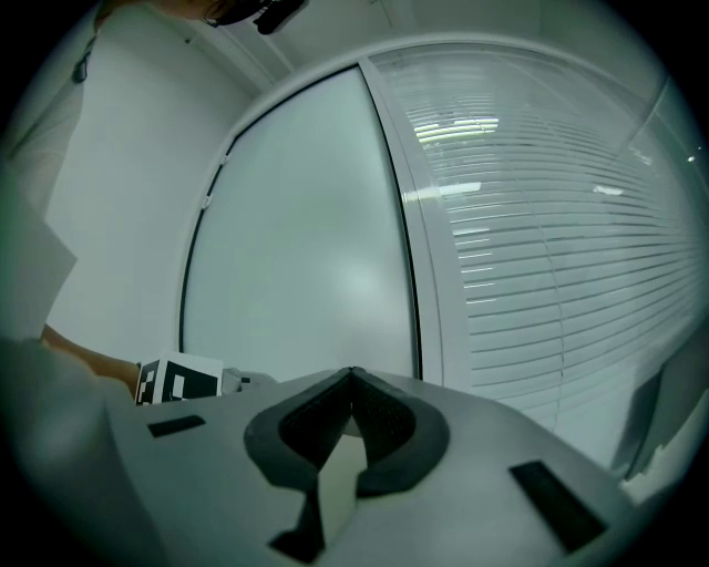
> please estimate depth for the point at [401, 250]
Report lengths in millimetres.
Roughly 245 mm
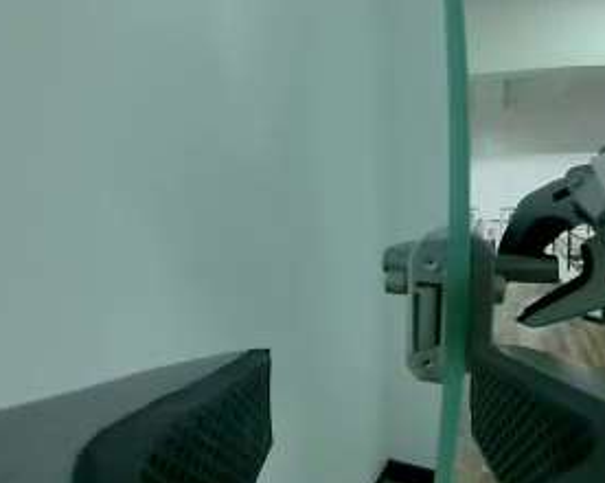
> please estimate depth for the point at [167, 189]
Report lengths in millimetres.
Roughly 406 mm
